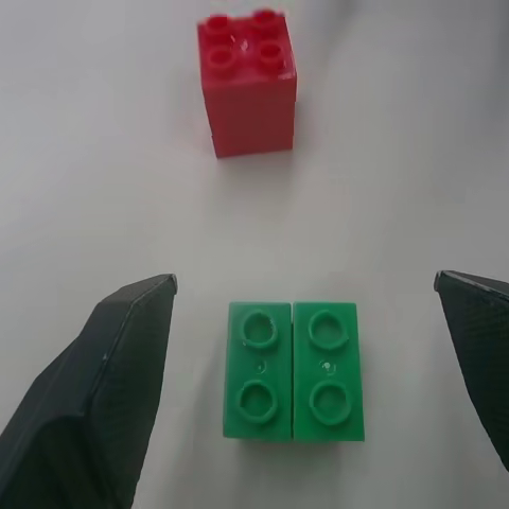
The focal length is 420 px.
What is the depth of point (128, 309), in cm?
7.3
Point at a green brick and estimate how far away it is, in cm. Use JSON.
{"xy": [328, 382], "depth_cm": 9.7}
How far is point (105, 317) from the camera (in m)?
0.071
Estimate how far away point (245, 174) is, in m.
0.155
